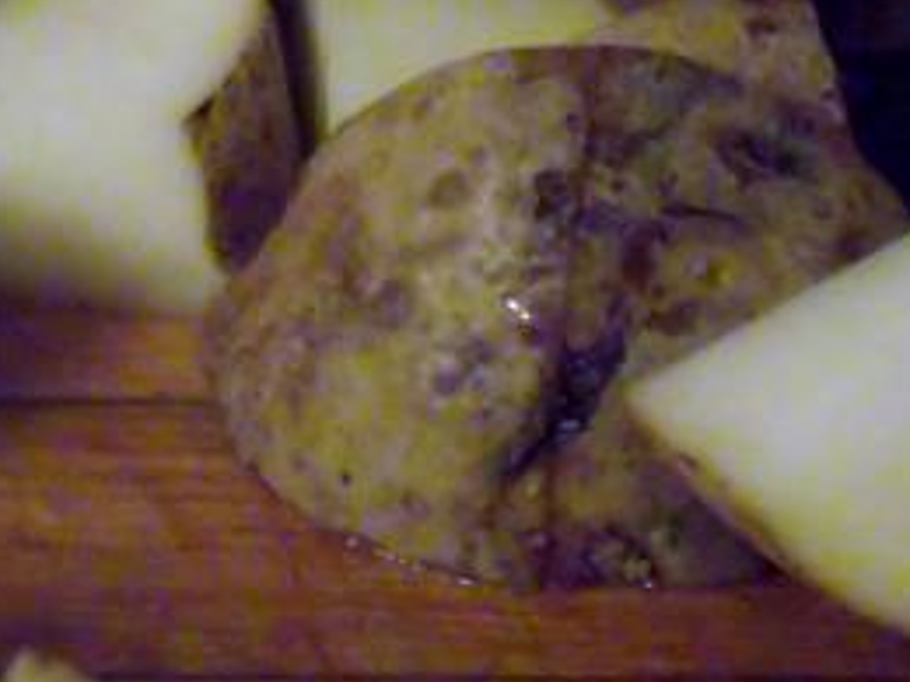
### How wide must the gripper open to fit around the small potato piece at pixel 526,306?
4.2 cm

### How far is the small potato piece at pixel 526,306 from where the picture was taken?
26.4 cm

